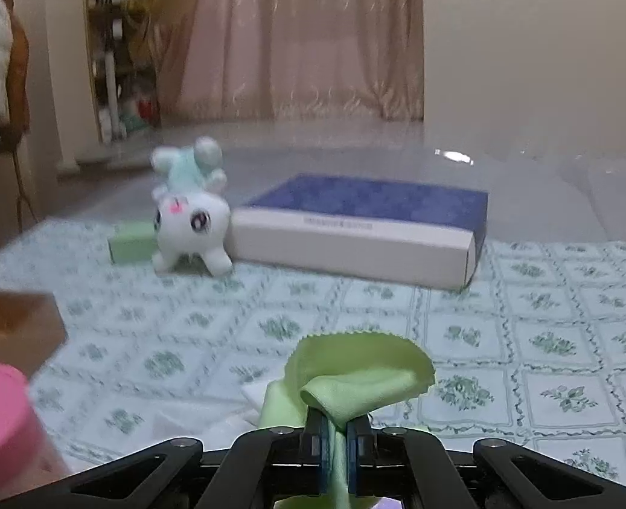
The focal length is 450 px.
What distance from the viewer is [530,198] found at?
84.0cm

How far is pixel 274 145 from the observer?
1.479 meters

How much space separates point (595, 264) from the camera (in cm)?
56.9

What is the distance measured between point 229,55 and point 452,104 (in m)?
1.346

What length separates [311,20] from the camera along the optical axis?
1965 mm

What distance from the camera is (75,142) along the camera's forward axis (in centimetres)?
177.7

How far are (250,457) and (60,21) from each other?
2103 millimetres

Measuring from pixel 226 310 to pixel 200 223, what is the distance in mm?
133

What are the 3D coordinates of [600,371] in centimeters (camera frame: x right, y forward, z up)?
(28.3, 36.6, -10.9)

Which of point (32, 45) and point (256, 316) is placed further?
point (32, 45)

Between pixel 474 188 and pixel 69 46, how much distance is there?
177.2cm

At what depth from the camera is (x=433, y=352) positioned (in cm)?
42.6

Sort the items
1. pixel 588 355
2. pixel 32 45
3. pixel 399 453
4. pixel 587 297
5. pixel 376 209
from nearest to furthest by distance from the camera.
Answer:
pixel 399 453 < pixel 588 355 < pixel 587 297 < pixel 376 209 < pixel 32 45

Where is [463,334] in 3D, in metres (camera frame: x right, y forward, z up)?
(0.157, 0.447, -0.082)

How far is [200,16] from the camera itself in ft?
6.802

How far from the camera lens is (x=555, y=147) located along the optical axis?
4.002ft

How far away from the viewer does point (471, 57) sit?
119.6 cm

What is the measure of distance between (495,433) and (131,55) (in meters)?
2.345

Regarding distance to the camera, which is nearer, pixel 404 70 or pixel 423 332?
pixel 423 332

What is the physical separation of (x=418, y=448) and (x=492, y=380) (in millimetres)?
331

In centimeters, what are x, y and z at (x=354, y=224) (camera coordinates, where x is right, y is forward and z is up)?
(5.5, 59.8, 4.0)

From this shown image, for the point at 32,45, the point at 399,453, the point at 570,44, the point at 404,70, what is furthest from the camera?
the point at 404,70
